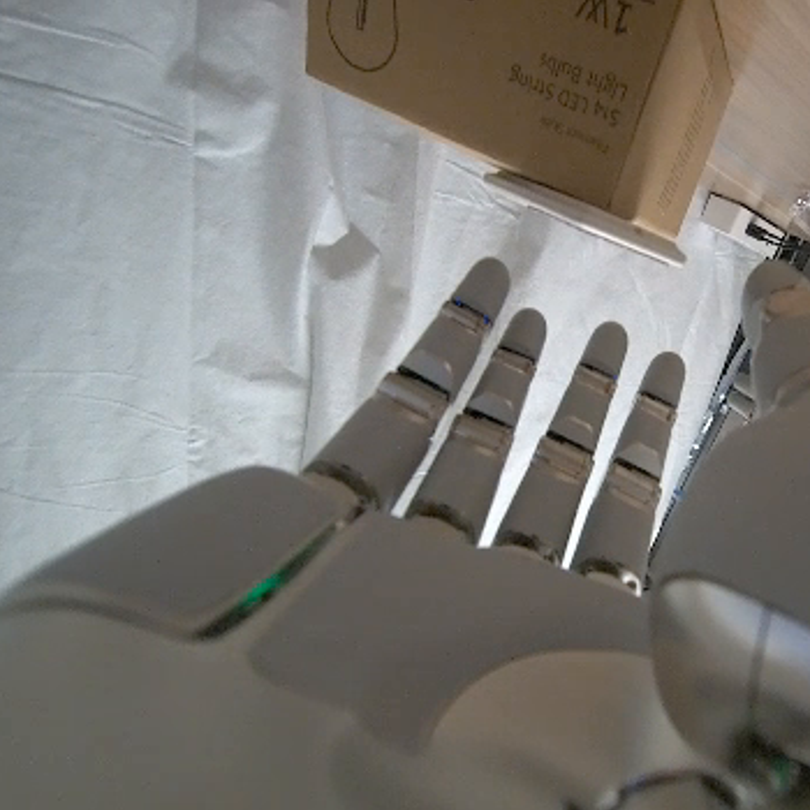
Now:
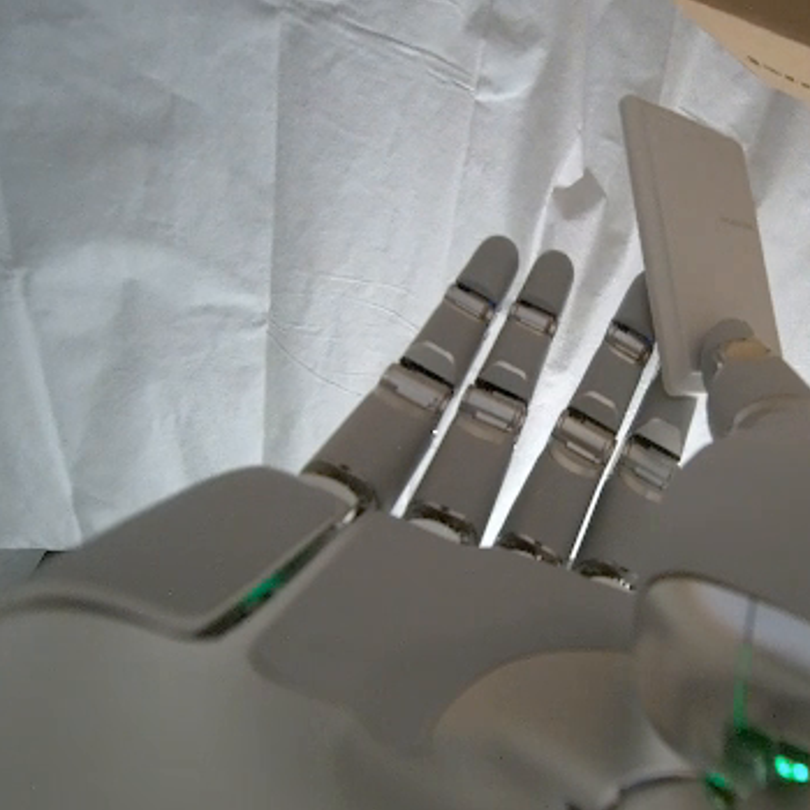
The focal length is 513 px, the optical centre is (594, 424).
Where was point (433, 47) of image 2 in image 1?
[123, 98]
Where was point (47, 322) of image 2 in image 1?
out of view
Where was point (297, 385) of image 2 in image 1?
out of view
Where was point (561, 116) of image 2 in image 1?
[308, 172]
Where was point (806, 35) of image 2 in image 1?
[457, 135]
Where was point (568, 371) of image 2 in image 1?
hidden
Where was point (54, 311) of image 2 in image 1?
out of view
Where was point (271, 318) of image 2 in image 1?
out of view
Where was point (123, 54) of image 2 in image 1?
out of view
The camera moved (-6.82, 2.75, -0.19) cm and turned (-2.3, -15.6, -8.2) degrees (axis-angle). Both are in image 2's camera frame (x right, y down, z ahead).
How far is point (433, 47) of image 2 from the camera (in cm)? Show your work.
Same point in image 1: (123, 98)
Lens distortion: small, but non-square pixels can throw off triangulation
Depth ≈ 51.1 cm
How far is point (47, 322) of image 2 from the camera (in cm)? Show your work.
Same point in image 1: out of view, so can't triangulate
Depth ≈ 54.3 cm
